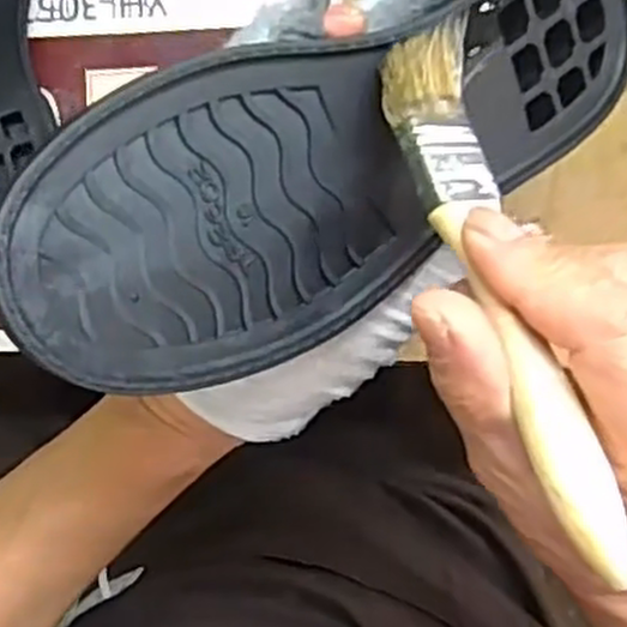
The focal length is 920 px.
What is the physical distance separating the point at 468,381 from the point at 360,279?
2.19 inches

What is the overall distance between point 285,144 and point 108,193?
0.052 metres

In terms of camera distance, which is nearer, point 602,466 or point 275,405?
point 602,466

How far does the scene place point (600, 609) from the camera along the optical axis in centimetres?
27.2

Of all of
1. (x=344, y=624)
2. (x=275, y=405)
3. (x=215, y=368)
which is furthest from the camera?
(x=344, y=624)

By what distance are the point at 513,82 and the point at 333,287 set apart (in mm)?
81

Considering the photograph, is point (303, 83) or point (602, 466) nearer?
point (602, 466)

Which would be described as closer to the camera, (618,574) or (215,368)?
(618,574)

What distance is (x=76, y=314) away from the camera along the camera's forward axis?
0.209m

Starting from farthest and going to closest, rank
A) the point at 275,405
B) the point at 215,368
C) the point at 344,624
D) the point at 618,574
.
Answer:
the point at 344,624
the point at 275,405
the point at 215,368
the point at 618,574

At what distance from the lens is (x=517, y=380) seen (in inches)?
8.49

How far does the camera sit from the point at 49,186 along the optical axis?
20.6cm

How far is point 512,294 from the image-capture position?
0.214 m

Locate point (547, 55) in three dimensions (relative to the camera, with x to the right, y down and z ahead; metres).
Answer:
(0.070, -0.077, 0.280)

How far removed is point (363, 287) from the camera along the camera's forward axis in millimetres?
260

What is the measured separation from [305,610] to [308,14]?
0.256 meters

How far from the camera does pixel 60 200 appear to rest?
207mm

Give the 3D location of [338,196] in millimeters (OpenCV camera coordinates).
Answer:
(7, -32, 254)

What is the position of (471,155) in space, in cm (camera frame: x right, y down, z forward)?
(4.1, -4.0, 23.9)

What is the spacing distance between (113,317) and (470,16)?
0.415 ft

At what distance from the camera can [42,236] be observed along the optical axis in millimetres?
205

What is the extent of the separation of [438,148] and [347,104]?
3.0cm

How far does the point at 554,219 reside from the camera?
1.381 ft
